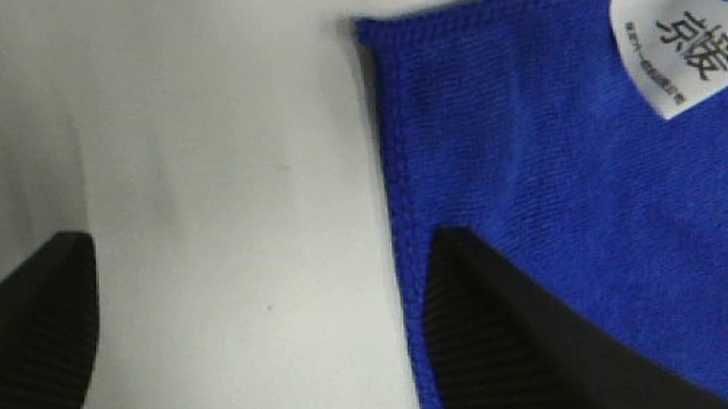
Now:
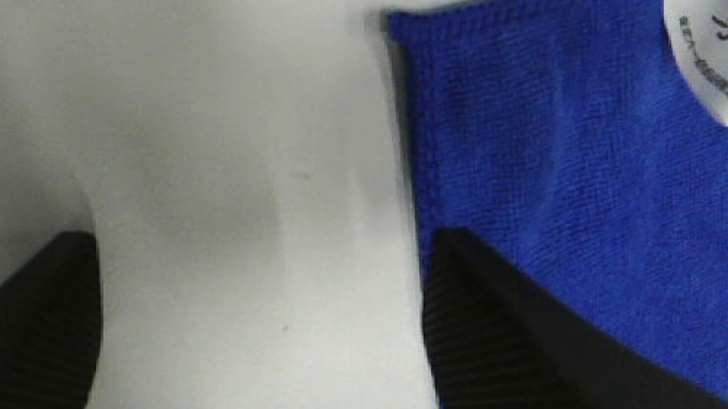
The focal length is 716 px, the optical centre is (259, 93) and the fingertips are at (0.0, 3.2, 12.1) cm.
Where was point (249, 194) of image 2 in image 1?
[236, 183]
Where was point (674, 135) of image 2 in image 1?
[628, 130]
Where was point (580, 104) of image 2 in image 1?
[537, 101]
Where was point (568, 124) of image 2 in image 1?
[526, 120]
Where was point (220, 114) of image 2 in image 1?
[208, 110]
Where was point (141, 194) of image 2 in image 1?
[137, 183]
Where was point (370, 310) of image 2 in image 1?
[347, 291]
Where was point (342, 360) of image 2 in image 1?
[323, 337]
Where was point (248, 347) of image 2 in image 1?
[236, 325]
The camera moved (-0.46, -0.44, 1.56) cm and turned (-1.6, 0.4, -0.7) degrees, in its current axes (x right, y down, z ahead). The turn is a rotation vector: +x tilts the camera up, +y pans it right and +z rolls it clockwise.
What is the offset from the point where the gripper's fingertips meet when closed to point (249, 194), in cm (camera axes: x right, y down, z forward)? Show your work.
In image 1: (236, 183)
Lens distortion: small
With the camera's turn undone = (236, 183) rotated by (1.6, -0.4, 0.7) degrees = (230, 162)
Parallax in y = 162 - 194 = -32 px
Pixels from centre = 162 - 93 = 69 px
Depth = (focal length · move down - pixels from centre · move ahead) / parallax = (716 · (-0.44) - 69 · 1.56) / (-32) = (-315.04 - 107.64) / (-32) = -422.68 / (-32) = 13.2 cm
Right of the camera = (x - centre x) · depth / focal length = (249 - 259) · 13.2 / 716 = -0.2 cm
Down from the camera = (y - centre y) · depth / focal length = (194 - 93) · 13.2 / 716 = 1.9 cm
From the fingertips = (right, down, depth) - fingertips = (-0.2, 1.9, 13.2) - (0.0, 3.2, 12.1) = (-0.2, -1.3, 1.1) cm
Is that point where the fingertips would close? no
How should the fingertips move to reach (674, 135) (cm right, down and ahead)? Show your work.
In image 1: (628, 130)
Lens distortion: small
With the camera's turn undone = (628, 130) rotated by (1.6, -0.4, 0.7) degrees = (621, 114)
Parallax in x = 621 - 674 = -53 px
Pixels from centre = 621 - 259 = 362 px
Depth = (focal length · move right - pixels from centre · move ahead) / parallax = (716 · (-0.46) - 362 · 1.56) / (-53) = (-329.36 - 564.72) / (-53) = -894.08 / (-53) = 16.9 cm
Right of the camera = (x - centre x) · depth / focal length = (674 - 259) · 16.9 / 716 = 9.8 cm
Down from the camera = (y - centre y) · depth / focal length = (135 - 93) · 16.9 / 716 = 1.0 cm
From the fingertips = (right, down, depth) - fingertips = (9.8, 1.0, 16.9) - (0.0, 3.2, 12.1) = (9.8, -2.2, 4.8) cm
Is that point where the fingertips would close? no
